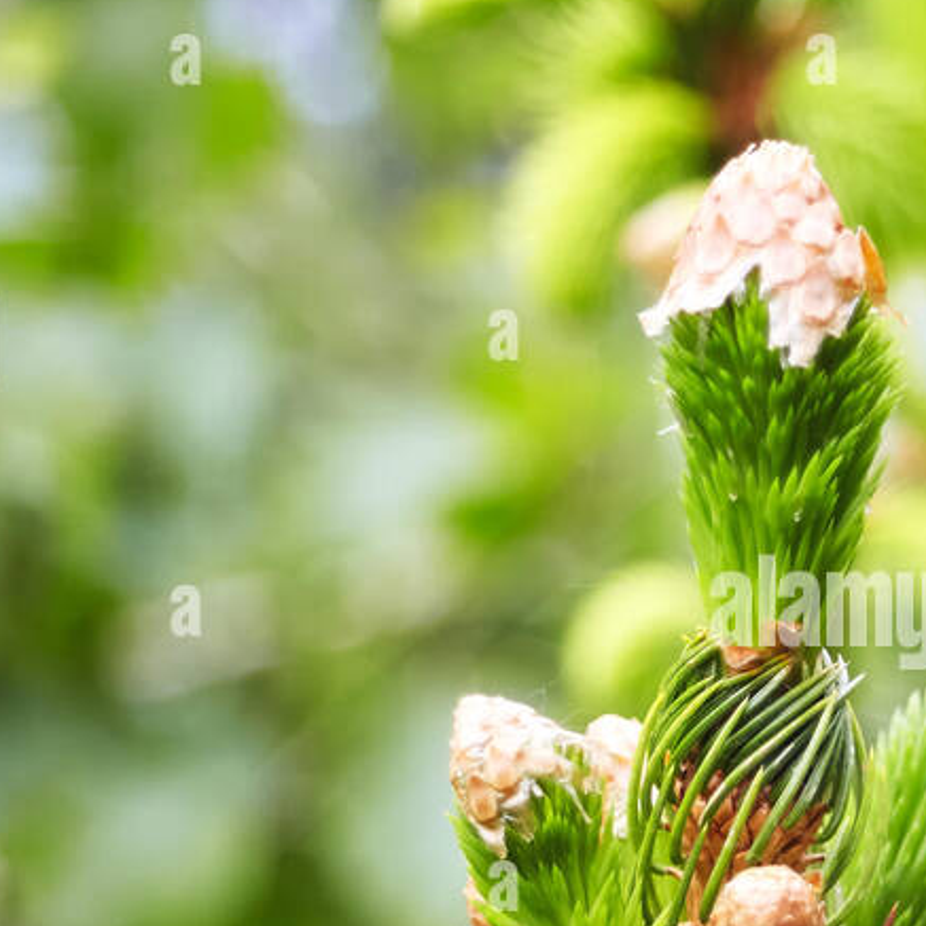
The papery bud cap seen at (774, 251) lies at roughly fourteen centimetres from the camera.
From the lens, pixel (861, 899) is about fifteen centimetres away.
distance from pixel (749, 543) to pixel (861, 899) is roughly two centimetres
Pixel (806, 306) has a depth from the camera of fourteen centimetres.
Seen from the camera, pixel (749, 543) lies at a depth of fourteen centimetres.
